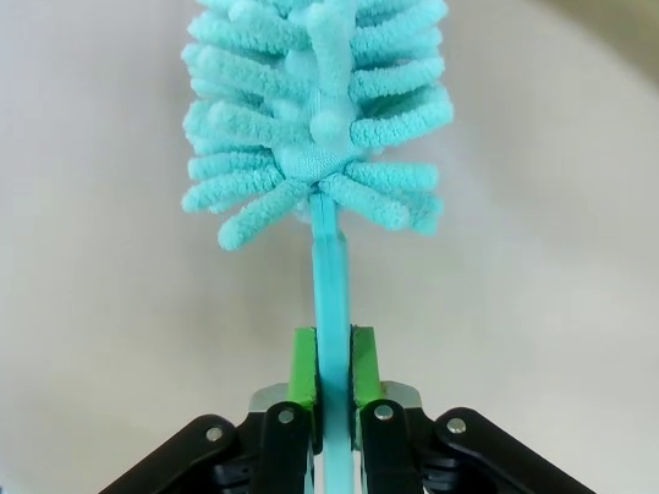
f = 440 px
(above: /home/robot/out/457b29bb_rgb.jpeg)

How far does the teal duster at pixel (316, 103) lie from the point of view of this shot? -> Approximately 11.7 centimetres.
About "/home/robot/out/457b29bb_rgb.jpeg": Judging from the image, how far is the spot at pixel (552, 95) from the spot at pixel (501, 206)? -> Approximately 6.4 centimetres.
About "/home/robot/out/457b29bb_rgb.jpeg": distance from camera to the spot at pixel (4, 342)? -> Approximately 21.7 centimetres.
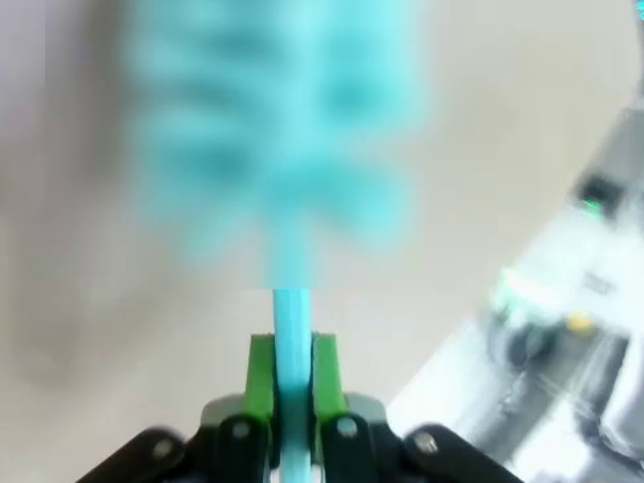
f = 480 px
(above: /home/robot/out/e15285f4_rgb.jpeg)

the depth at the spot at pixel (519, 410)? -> Approximately 77.2 centimetres.
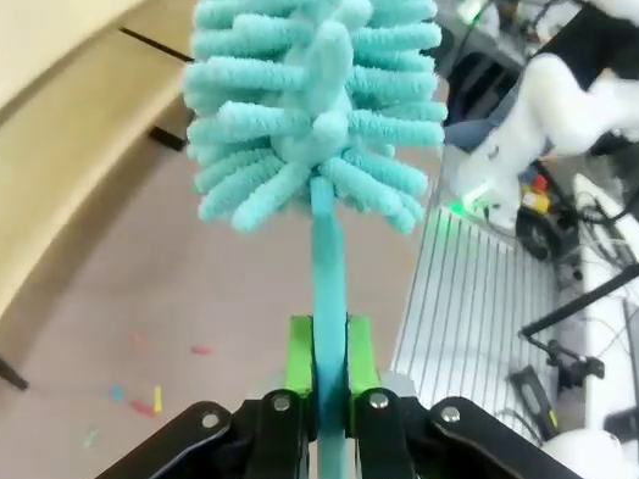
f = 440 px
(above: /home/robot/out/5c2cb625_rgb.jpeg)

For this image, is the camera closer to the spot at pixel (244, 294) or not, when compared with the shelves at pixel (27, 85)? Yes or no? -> No.
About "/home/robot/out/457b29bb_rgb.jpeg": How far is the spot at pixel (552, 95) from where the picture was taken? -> Approximately 20.0 centimetres.
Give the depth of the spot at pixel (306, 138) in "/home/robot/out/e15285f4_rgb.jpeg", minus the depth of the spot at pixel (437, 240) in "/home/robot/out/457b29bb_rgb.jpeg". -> -9.8 centimetres.
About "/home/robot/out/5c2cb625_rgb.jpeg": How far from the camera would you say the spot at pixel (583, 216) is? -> Approximately 108.2 centimetres.
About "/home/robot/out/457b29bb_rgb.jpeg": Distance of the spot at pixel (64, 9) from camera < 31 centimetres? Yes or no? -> Yes.
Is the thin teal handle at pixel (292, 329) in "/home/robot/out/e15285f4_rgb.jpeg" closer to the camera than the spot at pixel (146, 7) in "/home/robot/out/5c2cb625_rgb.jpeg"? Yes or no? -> Yes.
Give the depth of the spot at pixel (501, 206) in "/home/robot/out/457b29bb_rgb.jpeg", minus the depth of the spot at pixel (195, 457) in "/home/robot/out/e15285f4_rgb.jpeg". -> 11.3 centimetres.
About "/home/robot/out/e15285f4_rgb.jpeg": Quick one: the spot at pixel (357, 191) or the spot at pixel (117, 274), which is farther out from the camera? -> The spot at pixel (117, 274).
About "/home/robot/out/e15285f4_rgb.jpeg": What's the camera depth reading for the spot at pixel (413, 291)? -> Approximately 30.8 centimetres.
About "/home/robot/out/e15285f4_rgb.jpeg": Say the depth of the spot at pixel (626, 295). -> Approximately 44.4 centimetres.
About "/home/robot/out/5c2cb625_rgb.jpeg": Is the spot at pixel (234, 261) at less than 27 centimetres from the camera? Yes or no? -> No.
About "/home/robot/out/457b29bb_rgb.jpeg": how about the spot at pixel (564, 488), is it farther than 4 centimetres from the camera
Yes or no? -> Yes.
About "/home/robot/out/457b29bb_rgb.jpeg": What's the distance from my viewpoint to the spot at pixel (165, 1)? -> Approximately 17.8 centimetres.
